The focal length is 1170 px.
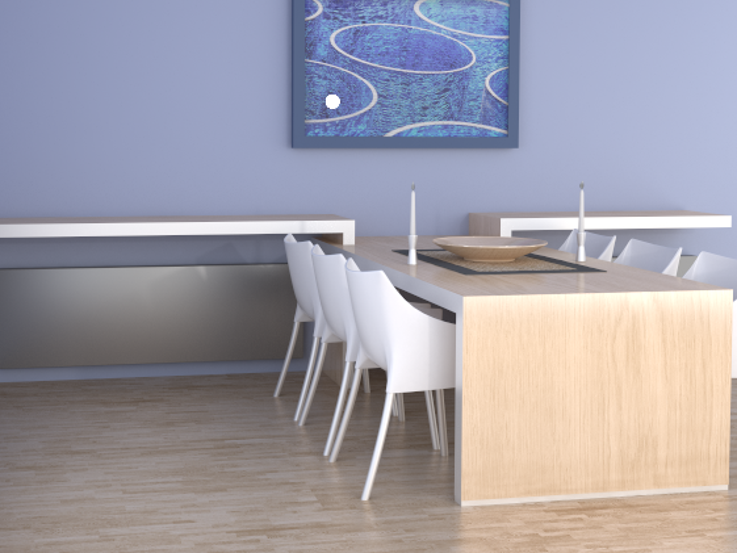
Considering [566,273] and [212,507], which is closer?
[212,507]

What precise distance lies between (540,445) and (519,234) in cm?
256

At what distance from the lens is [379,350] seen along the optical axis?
13.7 ft

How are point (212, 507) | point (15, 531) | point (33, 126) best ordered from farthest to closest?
point (33, 126) → point (212, 507) → point (15, 531)

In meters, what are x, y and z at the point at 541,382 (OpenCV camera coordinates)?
(0.59, 0.36, 4.08)

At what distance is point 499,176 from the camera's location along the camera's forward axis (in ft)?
21.2

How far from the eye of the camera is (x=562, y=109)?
650 cm

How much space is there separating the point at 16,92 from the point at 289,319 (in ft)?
6.00

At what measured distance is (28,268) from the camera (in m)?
5.77

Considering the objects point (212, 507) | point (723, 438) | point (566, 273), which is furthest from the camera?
point (566, 273)

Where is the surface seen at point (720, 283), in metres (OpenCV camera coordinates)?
(1.40, 0.02, 4.77)

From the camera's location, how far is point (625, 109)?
6.60 meters

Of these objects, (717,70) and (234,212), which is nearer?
(234,212)

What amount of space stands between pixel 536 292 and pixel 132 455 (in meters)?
1.72

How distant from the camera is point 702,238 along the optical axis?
22.4 feet

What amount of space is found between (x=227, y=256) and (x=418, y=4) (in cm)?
168

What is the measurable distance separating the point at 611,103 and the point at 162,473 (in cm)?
351

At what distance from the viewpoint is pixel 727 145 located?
6.79 meters

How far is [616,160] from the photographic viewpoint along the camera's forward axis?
6622mm

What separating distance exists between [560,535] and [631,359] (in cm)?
71

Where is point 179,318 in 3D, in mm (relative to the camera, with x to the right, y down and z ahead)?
(-976, 217, 5987)

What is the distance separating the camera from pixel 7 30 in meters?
5.66

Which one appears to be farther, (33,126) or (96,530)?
(33,126)
